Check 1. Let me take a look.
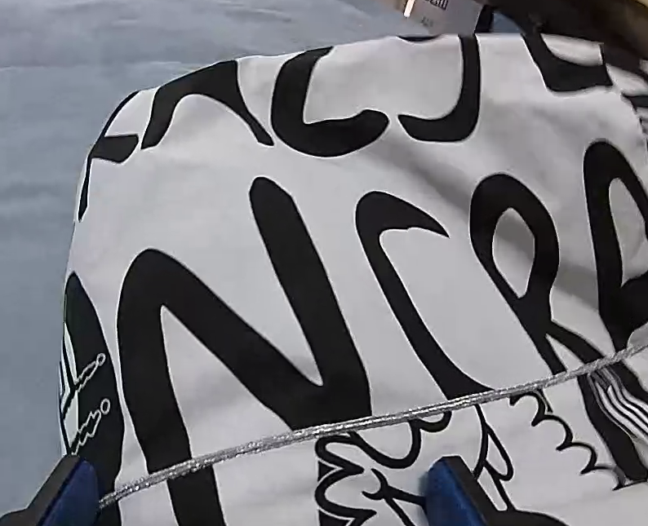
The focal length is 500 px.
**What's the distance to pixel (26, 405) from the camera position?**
0.163 meters

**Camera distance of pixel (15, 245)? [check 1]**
0.213 meters

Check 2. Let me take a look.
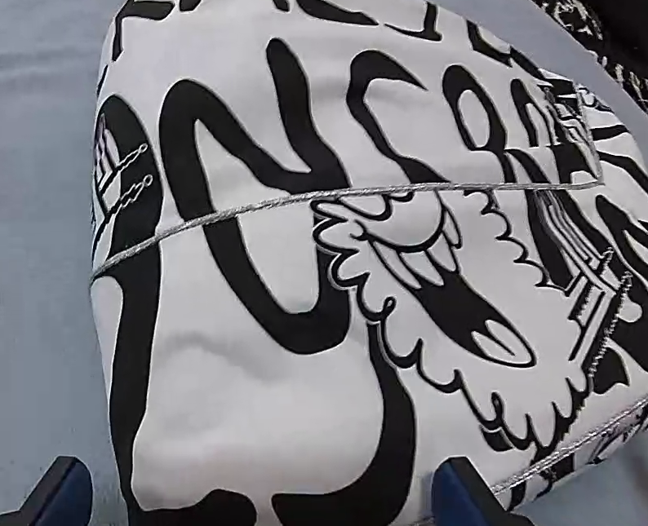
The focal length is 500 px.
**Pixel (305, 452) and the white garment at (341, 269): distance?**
0.058 meters

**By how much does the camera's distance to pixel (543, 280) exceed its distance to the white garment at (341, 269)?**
0.031 meters

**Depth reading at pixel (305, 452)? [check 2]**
0.118 meters

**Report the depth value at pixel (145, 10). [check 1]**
0.517 meters

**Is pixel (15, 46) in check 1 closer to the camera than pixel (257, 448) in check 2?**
no

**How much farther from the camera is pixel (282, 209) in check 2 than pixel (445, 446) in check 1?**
0.038 meters

